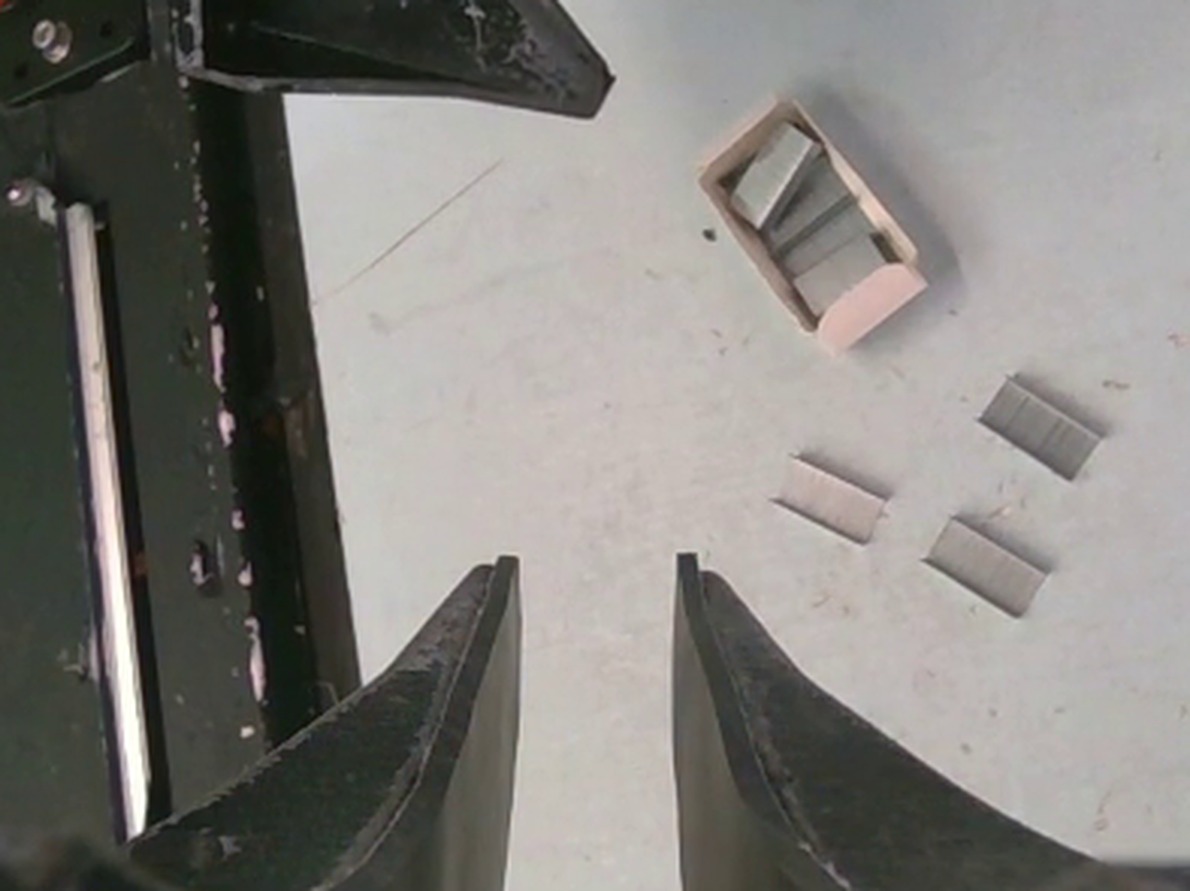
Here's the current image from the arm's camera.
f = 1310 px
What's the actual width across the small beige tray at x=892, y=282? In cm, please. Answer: 3.4 centimeters
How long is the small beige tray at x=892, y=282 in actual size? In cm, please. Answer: 6.3 centimeters
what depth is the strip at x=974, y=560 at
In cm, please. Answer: 31.4 centimeters
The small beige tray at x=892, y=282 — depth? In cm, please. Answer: 31.7 centimeters
